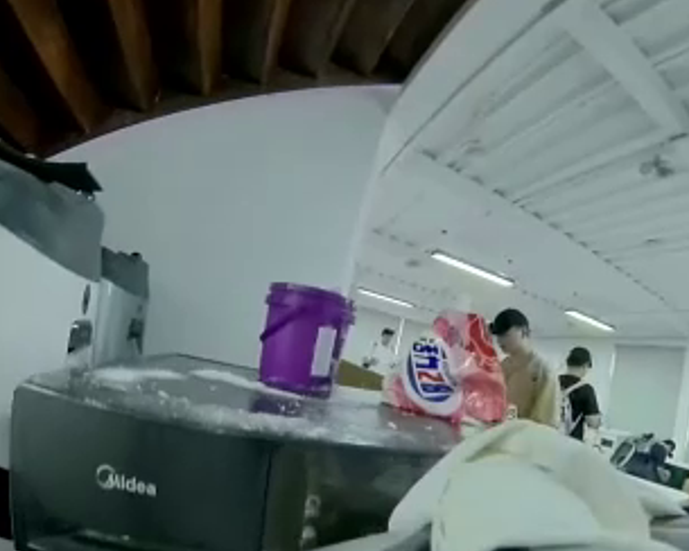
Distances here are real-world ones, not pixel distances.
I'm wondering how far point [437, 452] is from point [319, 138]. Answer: About 1.77 meters apart.
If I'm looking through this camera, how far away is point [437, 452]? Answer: Looks like 0.26 meters.
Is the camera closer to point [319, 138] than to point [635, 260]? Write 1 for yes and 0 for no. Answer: 1
